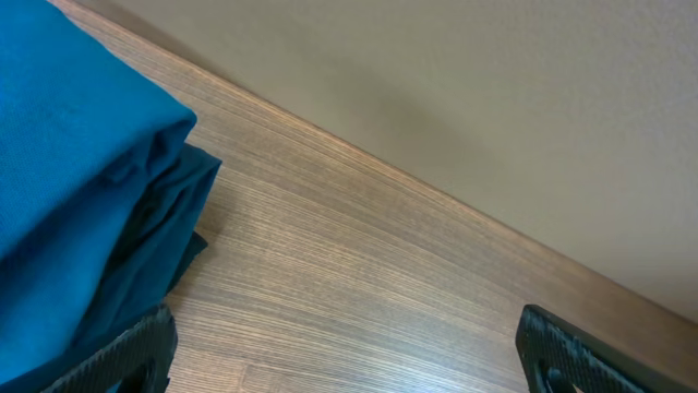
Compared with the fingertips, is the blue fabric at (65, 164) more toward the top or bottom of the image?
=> Top.
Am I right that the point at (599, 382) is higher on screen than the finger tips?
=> Nope.
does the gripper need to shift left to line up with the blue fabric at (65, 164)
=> Yep.
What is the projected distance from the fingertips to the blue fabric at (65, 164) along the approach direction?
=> 9.2 centimeters.
